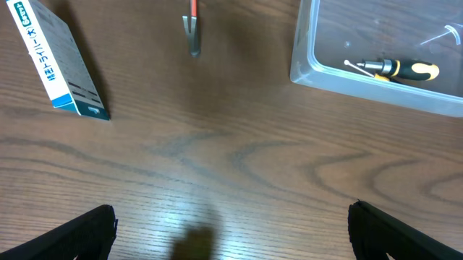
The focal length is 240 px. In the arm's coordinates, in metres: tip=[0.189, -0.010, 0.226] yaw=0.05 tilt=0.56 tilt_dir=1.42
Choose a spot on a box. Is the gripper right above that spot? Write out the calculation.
Box: at (44, 29)
Spot straight below the gripper: (211, 169)
Error right in the picture ~ -0.189 m
Error up in the picture ~ 0.155 m
Picture right, in the arm's axes = (cos(yaw), sin(yaw)) = (cos(0.05), sin(0.05)) = (0.999, 0.050)
Picture up, in the arm's axes = (-sin(yaw), cos(yaw)) = (-0.050, 0.999)
Move = error right * picture right + error up * picture up = -0.189 * (0.999, 0.050) + 0.155 * (-0.050, 0.999) = (-0.197, 0.145) m
Target = tip + move = (0.189, -0.010) + (-0.197, 0.145) = (-0.008, 0.135) m
Distance to move = sqrt((-0.197)**2 + 0.145**2) = 0.245 m
Lined up (within 0.02 m)? 0.245 >= 0.02, so no
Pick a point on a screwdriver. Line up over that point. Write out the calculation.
Screwdriver: at (407, 69)
Spot straight below the gripper: (211, 169)
Error right in the picture ~ 0.291 m
Error up in the picture ~ 0.152 m
Picture right, in the arm's axes = (cos(yaw), sin(yaw)) = (cos(0.05), sin(0.05)) = (0.999, 0.050)
Picture up, in the arm's axes = (-sin(yaw), cos(yaw)) = (-0.050, 0.999)
Move = error right * picture right + error up * picture up = 0.291 * (0.999, 0.050) + 0.152 * (-0.050, 0.999) = (0.283, 0.166) m
Target = tip + move = (0.189, -0.010) + (0.283, 0.166) = (0.472, 0.156) m
Distance to move = sqrt(0.283**2 + 0.166**2) = 0.328 m
Lined up already (within 0.02 m)? 0.328 >= 0.02, so no
